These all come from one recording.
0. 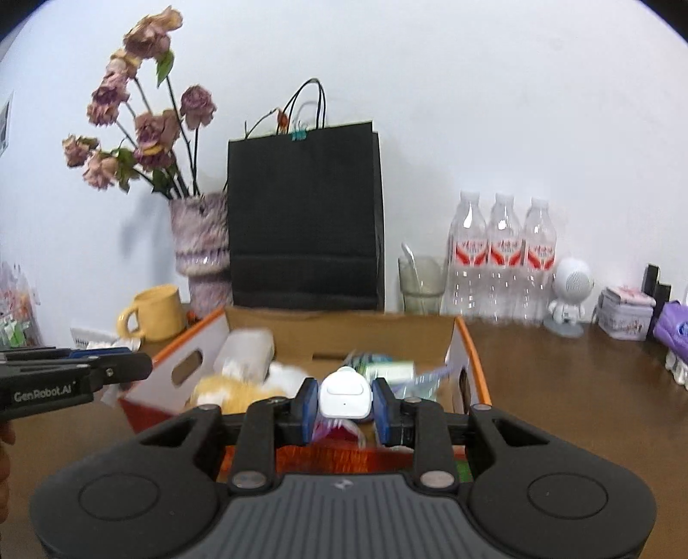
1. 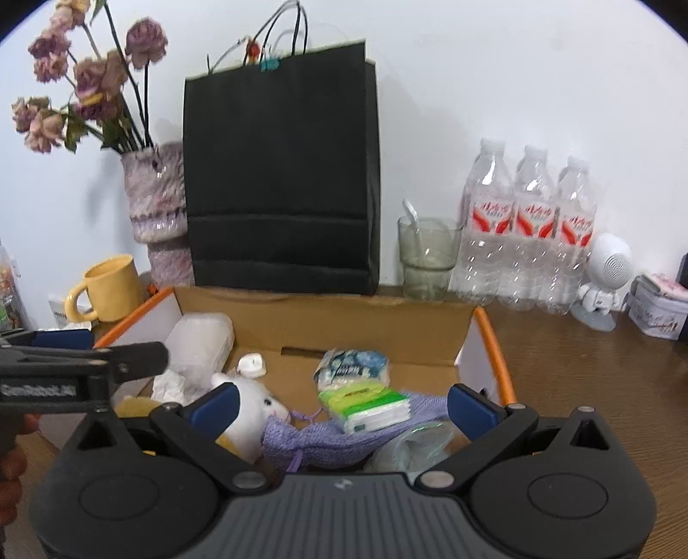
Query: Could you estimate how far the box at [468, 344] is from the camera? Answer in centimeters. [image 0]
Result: 31.5
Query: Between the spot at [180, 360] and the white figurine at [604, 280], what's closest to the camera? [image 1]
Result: spot at [180, 360]
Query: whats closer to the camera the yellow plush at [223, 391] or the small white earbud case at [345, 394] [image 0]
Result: small white earbud case
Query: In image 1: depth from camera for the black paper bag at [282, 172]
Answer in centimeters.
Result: 34.0
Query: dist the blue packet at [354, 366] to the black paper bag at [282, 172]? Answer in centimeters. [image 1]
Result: 23.2
